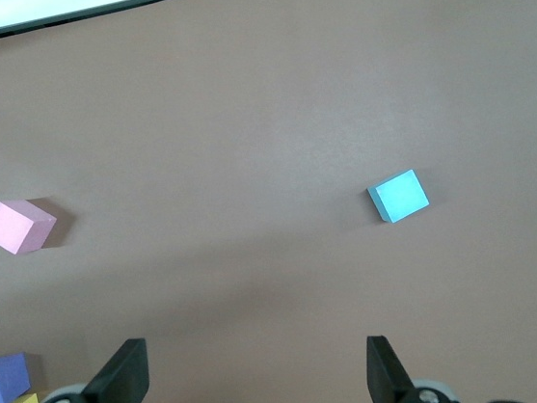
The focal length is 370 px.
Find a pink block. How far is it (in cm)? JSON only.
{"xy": [17, 226], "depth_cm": 55.8}
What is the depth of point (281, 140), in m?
0.604
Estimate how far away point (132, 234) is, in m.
0.615
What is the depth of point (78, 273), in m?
0.620
